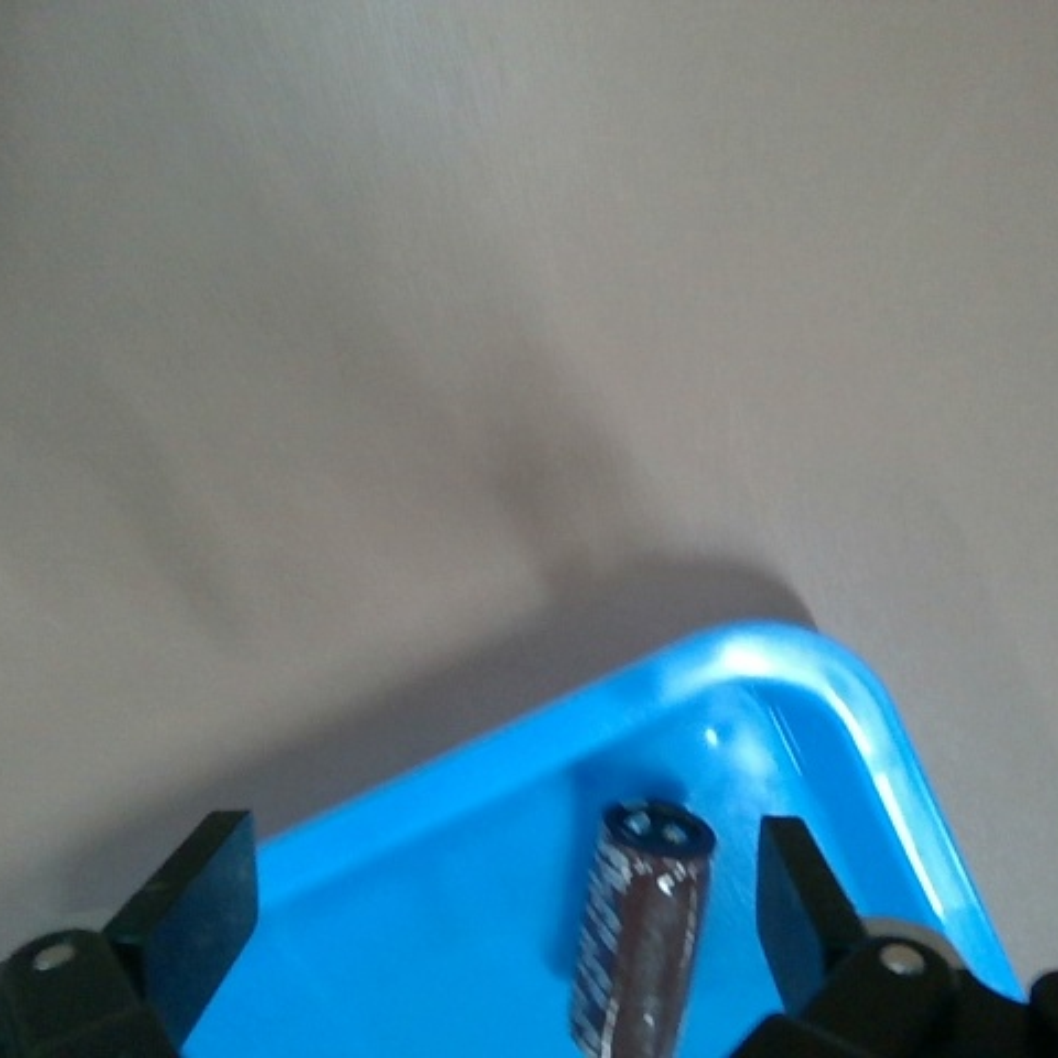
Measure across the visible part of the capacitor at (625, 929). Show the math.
Actual size ≈ 2.9 cm
Endpoints: (581, 923), (697, 939)
Size in the image = √((697 − 581)² + (939 − 923)²) = 117 px
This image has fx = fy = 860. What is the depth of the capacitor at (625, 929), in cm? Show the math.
Distance from the camera = focal length × actual size ÷ size in the image = 860 × 2.9 ÷ 117 = 21.3 cm
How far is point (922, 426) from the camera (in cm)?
21.7
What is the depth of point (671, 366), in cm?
21.2
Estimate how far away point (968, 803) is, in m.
0.236
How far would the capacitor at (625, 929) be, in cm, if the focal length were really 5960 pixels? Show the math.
Distance from the camera = focal length × actual size ÷ size in the image = 5960 × 2.9 ÷ 117 = 147.7 cm
